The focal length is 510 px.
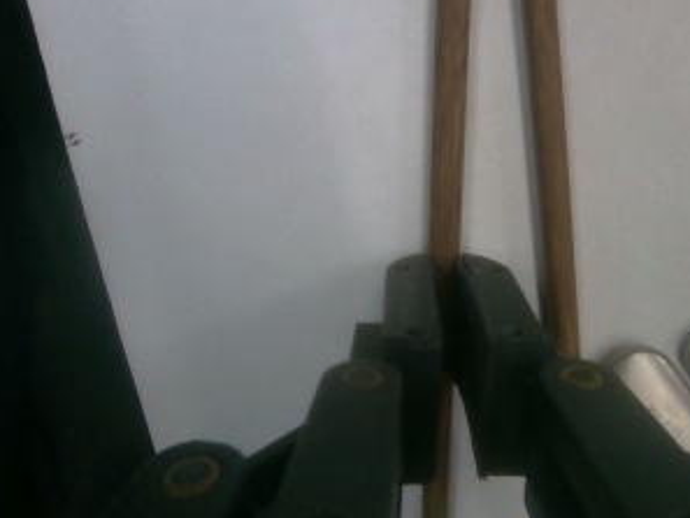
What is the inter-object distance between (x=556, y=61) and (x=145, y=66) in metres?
0.087

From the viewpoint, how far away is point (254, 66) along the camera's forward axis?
0.358 ft

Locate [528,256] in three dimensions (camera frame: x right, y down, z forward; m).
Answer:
(0.040, -0.001, 0.107)

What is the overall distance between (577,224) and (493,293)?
0.132 feet

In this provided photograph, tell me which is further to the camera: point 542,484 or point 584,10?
point 584,10

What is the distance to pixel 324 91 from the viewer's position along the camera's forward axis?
0.108m

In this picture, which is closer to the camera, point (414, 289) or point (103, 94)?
point (414, 289)

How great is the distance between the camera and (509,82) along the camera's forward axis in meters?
0.104

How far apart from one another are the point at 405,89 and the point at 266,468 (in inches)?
3.10

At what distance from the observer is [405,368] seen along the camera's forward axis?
0.071m

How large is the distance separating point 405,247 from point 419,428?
45 millimetres

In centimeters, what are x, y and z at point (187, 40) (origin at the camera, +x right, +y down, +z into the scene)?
(-3.3, -4.6, 11.0)

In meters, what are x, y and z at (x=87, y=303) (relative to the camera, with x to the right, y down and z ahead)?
(-0.058, 0.010, 0.121)

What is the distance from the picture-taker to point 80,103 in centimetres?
11.3

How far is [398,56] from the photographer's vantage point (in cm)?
10.6

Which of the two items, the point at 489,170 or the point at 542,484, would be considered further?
the point at 489,170

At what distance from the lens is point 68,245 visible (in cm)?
12.0

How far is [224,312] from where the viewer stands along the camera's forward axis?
0.376 ft

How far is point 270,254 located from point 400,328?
0.155ft

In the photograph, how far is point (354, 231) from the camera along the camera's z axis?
0.361 ft

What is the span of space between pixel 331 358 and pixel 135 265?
47mm
